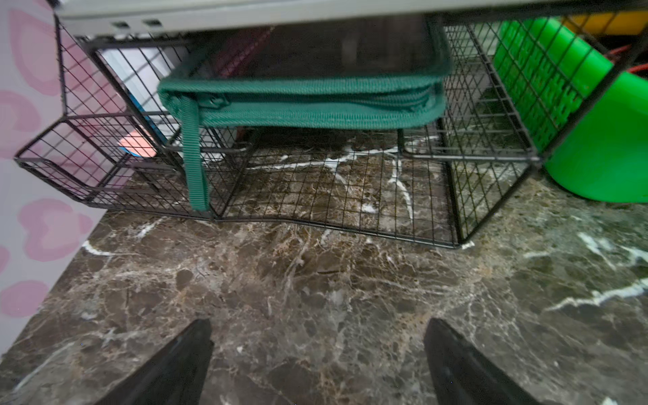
The range from the camera to the spot at (292, 210) is 22.5 centimetres.
The range from the camera to the spot at (267, 175) is 25.6 centimetres.
The range from the camera to the spot at (260, 107) is 14.8 centimetres.
The range from the camera to the spot at (577, 326) is 14.3 centimetres.
